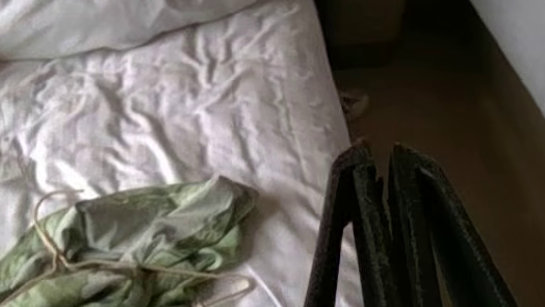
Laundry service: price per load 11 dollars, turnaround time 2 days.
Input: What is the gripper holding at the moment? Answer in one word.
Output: Nothing
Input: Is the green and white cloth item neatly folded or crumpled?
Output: It is lying crumpled.
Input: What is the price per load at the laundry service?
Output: The price per load is 11 dollars.
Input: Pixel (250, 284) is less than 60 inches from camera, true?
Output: yep
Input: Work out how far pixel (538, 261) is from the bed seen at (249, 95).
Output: The segment joining pixel (538, 261) and the bed seen at (249, 95) has a length of 37.8 inches.
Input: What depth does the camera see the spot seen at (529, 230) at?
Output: Looking through the camera, the spot seen at (529, 230) is about 67.6 inches away.
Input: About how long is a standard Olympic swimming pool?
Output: A standard Olympic swimming pool is 50 metres long.
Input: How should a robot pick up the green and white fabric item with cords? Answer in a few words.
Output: Pinch a fabric fold and lift gently.
